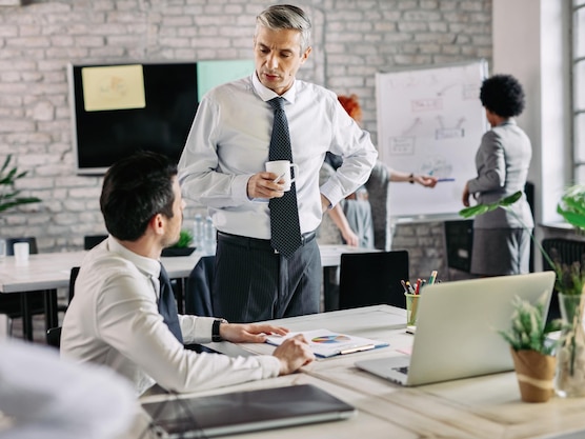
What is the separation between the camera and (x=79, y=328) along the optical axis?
5.94ft

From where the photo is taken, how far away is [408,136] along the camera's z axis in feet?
21.3

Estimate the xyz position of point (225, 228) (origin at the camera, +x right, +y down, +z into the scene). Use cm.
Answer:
(-24, 3, 300)

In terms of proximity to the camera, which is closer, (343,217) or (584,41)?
(343,217)

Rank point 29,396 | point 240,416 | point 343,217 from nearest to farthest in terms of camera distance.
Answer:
1. point 29,396
2. point 240,416
3. point 343,217

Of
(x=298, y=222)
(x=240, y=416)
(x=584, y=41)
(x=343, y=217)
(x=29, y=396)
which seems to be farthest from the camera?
(x=584, y=41)

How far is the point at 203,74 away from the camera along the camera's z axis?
21.4ft

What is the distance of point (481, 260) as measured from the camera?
5.07 m

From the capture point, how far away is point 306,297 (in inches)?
119

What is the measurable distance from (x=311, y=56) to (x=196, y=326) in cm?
470

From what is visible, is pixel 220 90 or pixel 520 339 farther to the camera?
pixel 220 90

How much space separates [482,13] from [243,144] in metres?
4.64

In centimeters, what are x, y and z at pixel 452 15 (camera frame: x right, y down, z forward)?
(132, -168, 701)

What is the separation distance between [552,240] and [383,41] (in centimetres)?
220

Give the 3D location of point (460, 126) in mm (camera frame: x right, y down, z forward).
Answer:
(1266, -698, 6427)

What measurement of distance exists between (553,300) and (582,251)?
2.76 metres

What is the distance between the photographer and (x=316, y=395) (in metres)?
1.63

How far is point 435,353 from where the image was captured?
175 centimetres

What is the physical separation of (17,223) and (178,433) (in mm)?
5298

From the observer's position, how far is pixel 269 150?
2.98 m

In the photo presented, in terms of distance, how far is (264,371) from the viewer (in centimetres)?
183

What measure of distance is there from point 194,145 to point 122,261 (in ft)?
4.08

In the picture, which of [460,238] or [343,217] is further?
[460,238]
